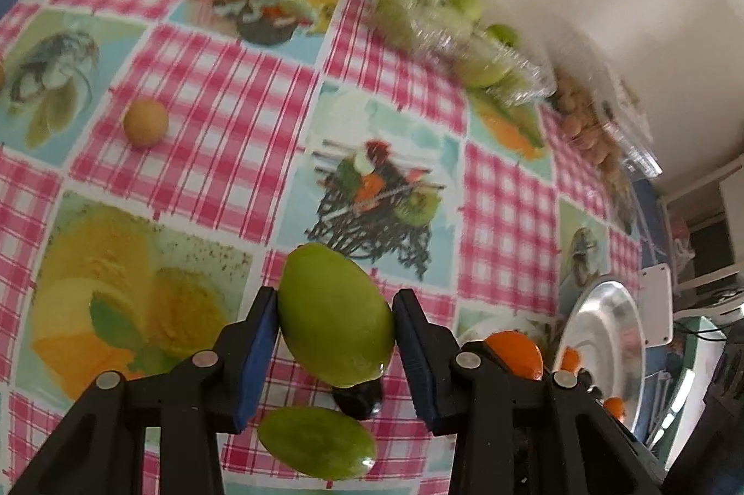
Starting at the green mango in the picture, would you move down or up to reach the dark plum?
down

Is a gripper opening of 0.02 m wide enough to fit around the green mango? Return a boolean.
false

